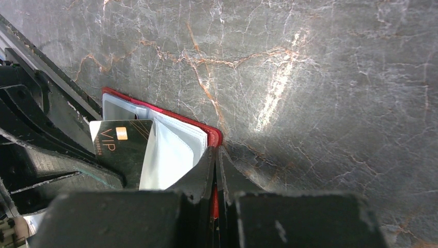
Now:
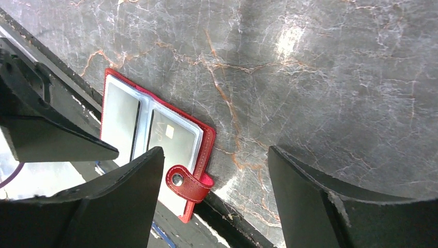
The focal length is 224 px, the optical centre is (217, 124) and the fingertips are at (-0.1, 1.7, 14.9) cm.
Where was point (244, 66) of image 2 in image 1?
[228, 60]
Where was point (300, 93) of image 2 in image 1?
[289, 86]
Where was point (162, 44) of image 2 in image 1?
[146, 42]
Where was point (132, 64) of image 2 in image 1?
[119, 65]
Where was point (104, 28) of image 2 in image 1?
[92, 30]
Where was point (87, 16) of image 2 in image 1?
[77, 20]
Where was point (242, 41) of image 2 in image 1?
[224, 31]
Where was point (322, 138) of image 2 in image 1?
[317, 138]
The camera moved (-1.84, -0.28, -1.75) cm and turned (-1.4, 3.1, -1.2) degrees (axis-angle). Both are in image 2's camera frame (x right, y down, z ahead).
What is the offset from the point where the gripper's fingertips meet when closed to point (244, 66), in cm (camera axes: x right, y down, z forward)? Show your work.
In image 1: (228, 60)
Lens distortion: small
With the camera's turn undone = (228, 60) rotated by (1.4, -3.1, 1.2) degrees = (217, 54)
Shift in x = 217 - 244 = -27 px
Pixels from centre = 217 - 217 = 0 px
Depth = (focal length × move right - pixels from centre × move ahead) / shift = (224 × (-1.84) - 0 × (-1.75)) / (-27) = (-412.16 - 0) / (-27) = -412.16 / (-27) = 15.3 cm
Right of the camera = (x - centre x) × depth / focal length = (244 - 217) × 15.3 / 224 = 1.8 cm
Down from the camera = (y - centre y) × depth / focal length = (66 - 124) × 15.3 / 224 = -4.0 cm
From the fingertips = (right, down, depth) - fingertips = (1.8, -4.0, 15.3) - (-0.1, 1.7, 14.9) = (1.9, -5.7, 0.4) cm
Would the fingertips close on that exact spot? no
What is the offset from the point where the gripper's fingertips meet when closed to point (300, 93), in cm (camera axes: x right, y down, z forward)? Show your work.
In image 1: (289, 86)
Lens distortion: small
With the camera's turn undone = (289, 86) rotated by (1.4, -3.1, 1.2) degrees = (277, 82)
Shift in x = 277 - 300 = -23 px
Pixels from centre = 277 - 217 = 60 px
Depth = (focal length × move right - pixels from centre × move ahead) / shift = (224 × (-1.84) - 60 × (-1.75)) / (-23) = (-412.16 - (-105)) / (-23) = -307.16 / (-23) = 13.4 cm
Right of the camera = (x - centre x) × depth / focal length = (300 - 217) × 13.4 / 224 = 5.0 cm
Down from the camera = (y - centre y) × depth / focal length = (93 - 124) × 13.4 / 224 = -1.9 cm
From the fingertips = (right, down, depth) - fingertips = (5.0, -1.9, 13.4) - (-0.1, 1.7, 14.9) = (5.1, -3.6, -1.5) cm
Would the fingertips close on that exact spot? no
